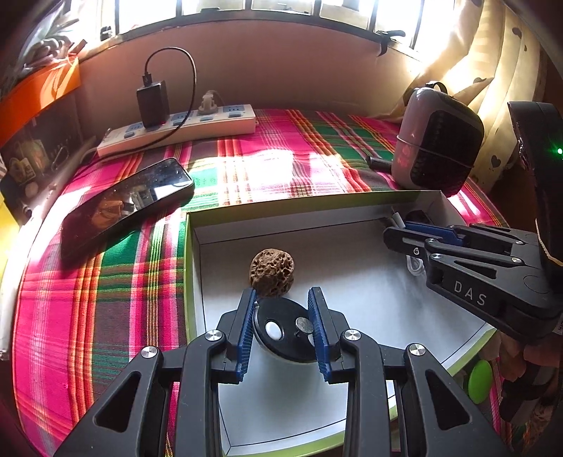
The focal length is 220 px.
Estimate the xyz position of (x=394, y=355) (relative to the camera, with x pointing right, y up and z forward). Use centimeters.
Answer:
(4.3, -4.5, 6.6)

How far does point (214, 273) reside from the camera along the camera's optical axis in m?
0.142

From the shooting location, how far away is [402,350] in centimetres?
6.9

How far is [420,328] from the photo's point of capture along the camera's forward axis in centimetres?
12.7

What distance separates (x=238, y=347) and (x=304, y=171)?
0.198 metres

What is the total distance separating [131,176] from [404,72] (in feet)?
2.001

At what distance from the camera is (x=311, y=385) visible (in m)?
0.103

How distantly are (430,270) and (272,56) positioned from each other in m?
0.448

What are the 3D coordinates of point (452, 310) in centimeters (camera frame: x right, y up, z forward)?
(14.7, -6.2, 13.5)

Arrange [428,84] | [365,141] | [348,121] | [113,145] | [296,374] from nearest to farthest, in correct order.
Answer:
[296,374] → [428,84] → [113,145] → [365,141] → [348,121]

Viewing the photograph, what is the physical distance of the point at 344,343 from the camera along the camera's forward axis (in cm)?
7.3

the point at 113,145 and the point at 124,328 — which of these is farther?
the point at 113,145

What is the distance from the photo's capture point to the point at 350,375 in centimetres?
6.4

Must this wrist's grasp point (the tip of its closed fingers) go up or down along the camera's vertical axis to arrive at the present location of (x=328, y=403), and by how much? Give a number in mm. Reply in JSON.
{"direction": "down", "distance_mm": 60}

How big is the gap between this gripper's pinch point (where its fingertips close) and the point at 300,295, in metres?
0.015

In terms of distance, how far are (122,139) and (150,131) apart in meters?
0.048

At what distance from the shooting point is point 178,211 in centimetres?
17.8

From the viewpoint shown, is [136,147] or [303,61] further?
[303,61]

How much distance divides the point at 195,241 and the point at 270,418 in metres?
0.121

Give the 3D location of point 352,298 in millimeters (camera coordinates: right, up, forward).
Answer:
(49, -41, 140)

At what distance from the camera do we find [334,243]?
16.7cm

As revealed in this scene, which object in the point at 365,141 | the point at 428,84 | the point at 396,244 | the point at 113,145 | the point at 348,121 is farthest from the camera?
the point at 348,121

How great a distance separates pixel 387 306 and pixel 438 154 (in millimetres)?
175

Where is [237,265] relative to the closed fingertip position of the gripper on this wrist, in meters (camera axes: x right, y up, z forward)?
(-0.030, 0.016, 0.018)

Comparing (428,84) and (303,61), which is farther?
(303,61)

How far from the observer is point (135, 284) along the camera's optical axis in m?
0.132

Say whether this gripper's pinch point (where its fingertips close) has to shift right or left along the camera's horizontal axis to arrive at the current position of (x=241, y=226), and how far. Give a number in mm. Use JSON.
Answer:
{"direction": "left", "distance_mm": 28}
